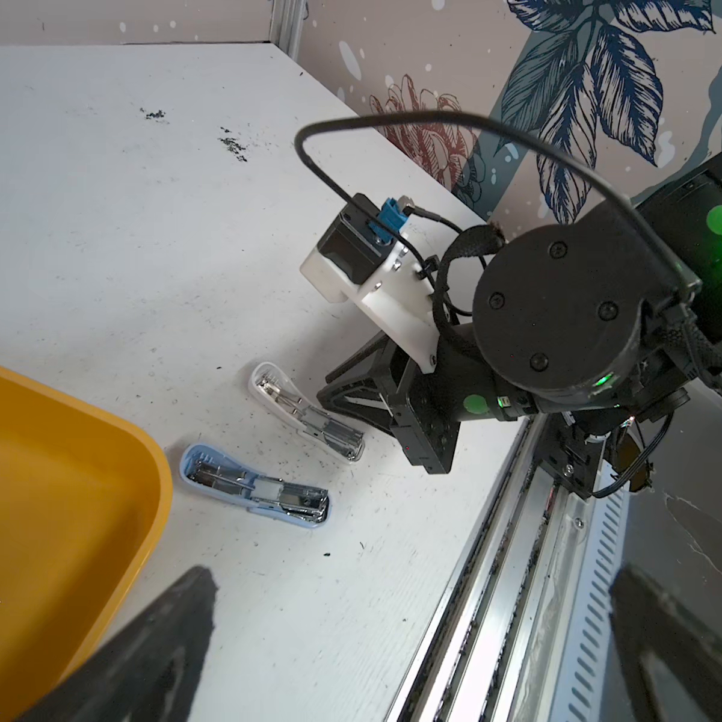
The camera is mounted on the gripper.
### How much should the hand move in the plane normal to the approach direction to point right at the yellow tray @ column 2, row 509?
The alignment correction needed for the yellow tray @ column 2, row 509 in the gripper's own frame is 24.1 cm to the left and 9.9 cm down.

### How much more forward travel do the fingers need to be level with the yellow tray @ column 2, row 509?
The axial distance from the jaws to the yellow tray is 11.8 cm.

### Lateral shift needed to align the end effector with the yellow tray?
For the fingers to line up with the yellow tray, the hand should shift 24.1 cm to the left.

